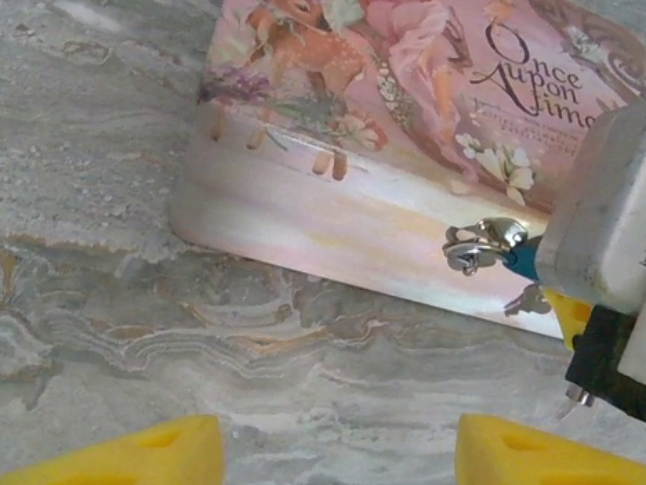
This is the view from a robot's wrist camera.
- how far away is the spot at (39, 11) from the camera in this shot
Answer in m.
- It's roughly 0.272 meters from the lens.
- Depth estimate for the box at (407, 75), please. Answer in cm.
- Roughly 21.9 centimeters from the viewpoint.
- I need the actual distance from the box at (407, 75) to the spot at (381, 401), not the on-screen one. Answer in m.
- Just about 0.140 meters.
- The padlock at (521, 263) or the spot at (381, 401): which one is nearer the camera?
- The padlock at (521, 263) is closer.
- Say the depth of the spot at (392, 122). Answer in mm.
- I'd say 200 millimeters.
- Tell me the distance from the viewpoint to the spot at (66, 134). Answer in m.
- The camera is 0.245 meters from the spot at (66, 134).
